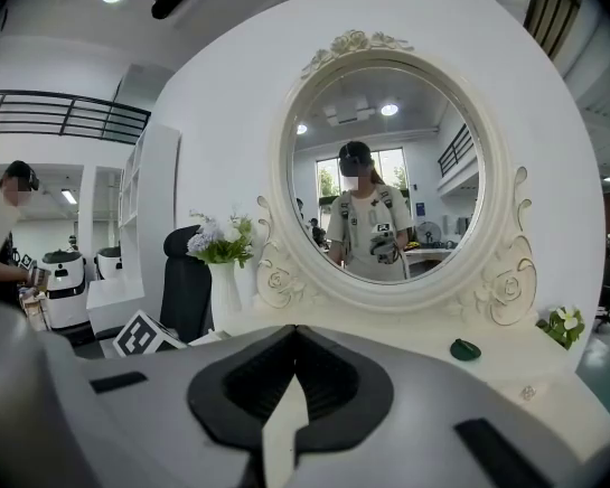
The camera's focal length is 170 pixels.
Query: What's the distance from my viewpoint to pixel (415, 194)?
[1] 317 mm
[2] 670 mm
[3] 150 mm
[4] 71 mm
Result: 1
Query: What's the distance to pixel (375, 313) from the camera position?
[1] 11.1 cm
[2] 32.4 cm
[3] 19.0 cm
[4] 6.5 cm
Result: 2
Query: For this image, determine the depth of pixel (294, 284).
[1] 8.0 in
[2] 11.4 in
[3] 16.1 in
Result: 3
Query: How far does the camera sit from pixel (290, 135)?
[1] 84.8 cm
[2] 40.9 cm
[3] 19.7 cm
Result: 2
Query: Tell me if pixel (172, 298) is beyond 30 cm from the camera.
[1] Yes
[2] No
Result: 1
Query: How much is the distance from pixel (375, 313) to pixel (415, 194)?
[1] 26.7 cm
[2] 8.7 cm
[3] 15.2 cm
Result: 1
